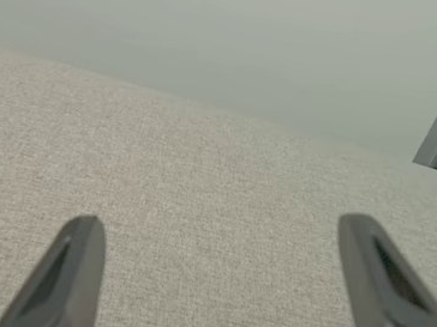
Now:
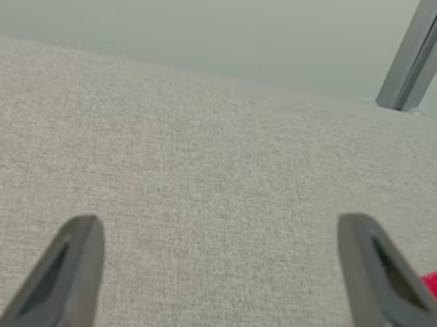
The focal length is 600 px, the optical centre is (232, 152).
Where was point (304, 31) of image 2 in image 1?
[349, 90]
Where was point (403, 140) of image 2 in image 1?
out of view
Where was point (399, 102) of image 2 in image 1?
[435, 165]
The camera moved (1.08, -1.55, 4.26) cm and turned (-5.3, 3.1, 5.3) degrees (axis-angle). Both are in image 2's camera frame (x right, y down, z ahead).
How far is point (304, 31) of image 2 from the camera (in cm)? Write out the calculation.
In image 1: (349, 90)
Lens distortion: small
With the camera's turn undone = (349, 90) rotated by (5.3, -3.1, -5.3) degrees = (308, 25)
Disparity in y = 25 − 31 = -6 px, too small to triangulate
Estimated depth ≈ 72.5 cm
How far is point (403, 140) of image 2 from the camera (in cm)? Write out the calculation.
In image 1: out of view, so can't triangulate
Estimated depth ≈ 41.9 cm
